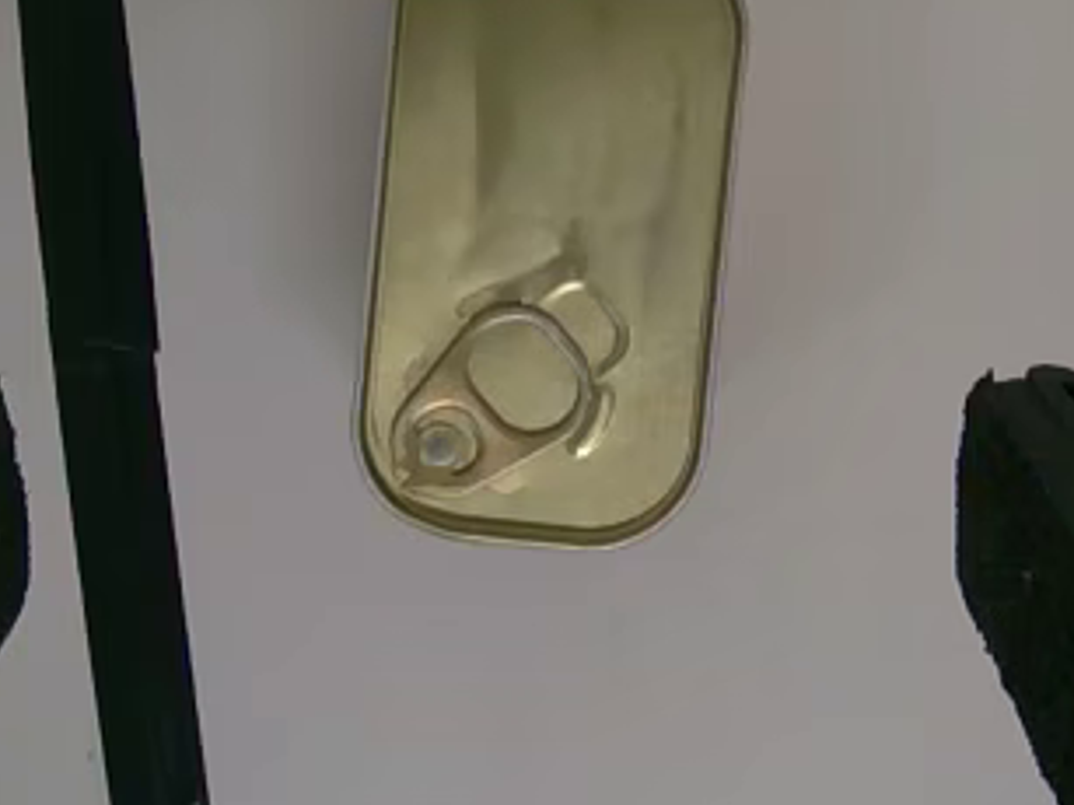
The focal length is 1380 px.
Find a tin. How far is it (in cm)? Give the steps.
Pixel: (557, 113)
Opposite edges: (378, 209), (720, 241)
Apparent size = sqrt((720 - 378)**2 + (241 - 209)**2) = 343 px
Physical size ~ 5.5 cm
Distance from the camera = focal length * physical size / apparent size = 1380 * 5.5 / 343 = 22.1 cm
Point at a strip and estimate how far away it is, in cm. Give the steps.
Pixel: (92, 155)
Opposite edges: (52, 331), (156, 320)
Apparent size = sqrt((156 - 52)**2 + (331 - 320)**2) = 105 px
Physical size ~ 1.9 cm
Distance from the camera = focal length * physical size / apparent size = 1380 * 1.9 / 105 = 25.0 cm
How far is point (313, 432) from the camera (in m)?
0.26
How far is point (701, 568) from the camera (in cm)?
27.0
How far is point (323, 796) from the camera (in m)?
0.26
